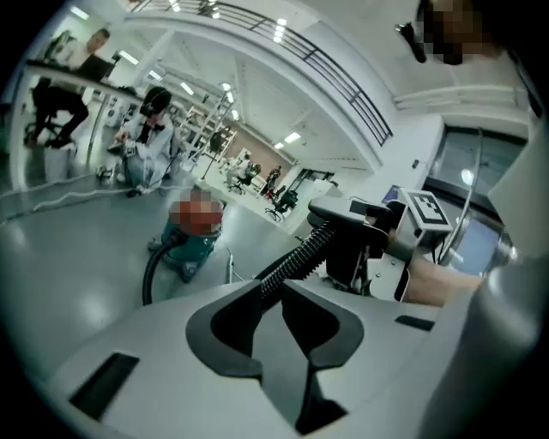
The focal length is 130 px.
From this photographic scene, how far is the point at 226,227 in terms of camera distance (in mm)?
1482

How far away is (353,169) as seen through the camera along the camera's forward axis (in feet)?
10.75

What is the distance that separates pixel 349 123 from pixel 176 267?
3.32 meters

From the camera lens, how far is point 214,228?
0.67 meters

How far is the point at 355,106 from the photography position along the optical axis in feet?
6.78

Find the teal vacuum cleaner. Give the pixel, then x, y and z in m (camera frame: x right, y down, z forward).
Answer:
[193,243], at (-0.413, 0.140, 0.610)

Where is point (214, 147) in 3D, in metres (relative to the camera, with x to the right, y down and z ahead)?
(-1.269, -1.512, 2.475)

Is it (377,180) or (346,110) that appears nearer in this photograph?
(346,110)

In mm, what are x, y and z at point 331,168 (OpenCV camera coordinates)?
(2197, -1829, 4494)

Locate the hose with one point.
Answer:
(300, 253)

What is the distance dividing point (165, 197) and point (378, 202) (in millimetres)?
3379

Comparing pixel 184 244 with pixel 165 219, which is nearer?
pixel 184 244

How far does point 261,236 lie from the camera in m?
1.92

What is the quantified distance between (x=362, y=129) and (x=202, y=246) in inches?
128.72

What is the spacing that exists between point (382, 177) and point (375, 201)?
0.67 m

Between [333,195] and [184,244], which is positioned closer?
[184,244]

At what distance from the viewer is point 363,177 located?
2.83 metres

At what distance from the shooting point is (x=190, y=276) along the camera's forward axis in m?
0.64

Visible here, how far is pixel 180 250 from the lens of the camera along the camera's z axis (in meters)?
0.61
